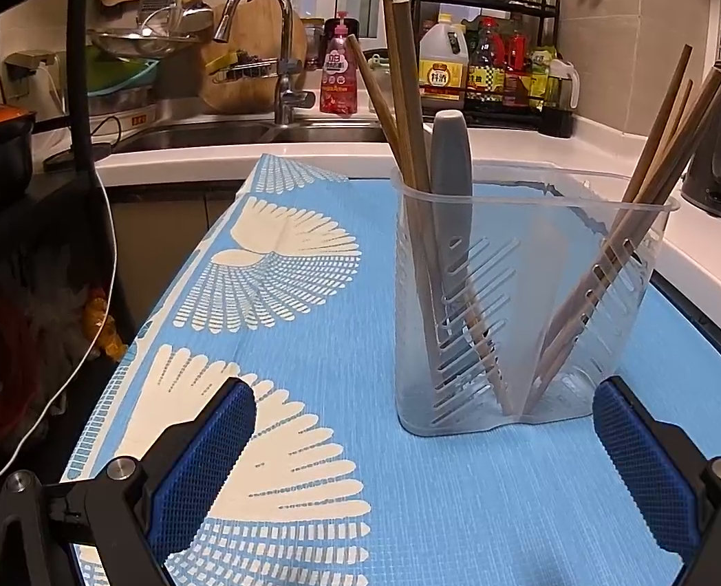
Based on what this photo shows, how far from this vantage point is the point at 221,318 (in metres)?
0.335

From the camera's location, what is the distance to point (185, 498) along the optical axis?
0.253ft

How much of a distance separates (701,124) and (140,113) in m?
1.190

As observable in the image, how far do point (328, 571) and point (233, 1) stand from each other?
3.196 ft

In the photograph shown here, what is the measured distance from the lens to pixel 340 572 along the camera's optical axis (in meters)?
0.171

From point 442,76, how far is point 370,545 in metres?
0.992

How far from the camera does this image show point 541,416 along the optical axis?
9.63 inches

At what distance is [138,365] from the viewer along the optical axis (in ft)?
0.887

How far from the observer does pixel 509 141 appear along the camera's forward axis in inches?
31.36

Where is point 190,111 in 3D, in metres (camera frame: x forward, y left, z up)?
(1.088, 0.515, 0.513)

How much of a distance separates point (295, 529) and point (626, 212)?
9.04 inches

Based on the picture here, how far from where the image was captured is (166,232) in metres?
0.696

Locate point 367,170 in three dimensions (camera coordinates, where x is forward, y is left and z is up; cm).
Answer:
(64.0, -0.8, 18.9)

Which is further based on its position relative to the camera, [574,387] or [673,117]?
[574,387]

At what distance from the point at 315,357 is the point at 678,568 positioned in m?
0.274

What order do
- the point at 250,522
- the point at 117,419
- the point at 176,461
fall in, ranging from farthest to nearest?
1. the point at 117,419
2. the point at 250,522
3. the point at 176,461

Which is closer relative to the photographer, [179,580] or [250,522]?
[179,580]

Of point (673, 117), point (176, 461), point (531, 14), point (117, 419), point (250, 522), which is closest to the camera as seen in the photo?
point (176, 461)

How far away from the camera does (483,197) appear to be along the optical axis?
0.555 feet

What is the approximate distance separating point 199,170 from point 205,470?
2.093 feet

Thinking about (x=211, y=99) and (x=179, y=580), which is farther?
(x=211, y=99)

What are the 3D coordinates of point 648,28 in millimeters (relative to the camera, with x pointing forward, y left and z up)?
(582, -566, 536)

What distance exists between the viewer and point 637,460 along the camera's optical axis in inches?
3.06
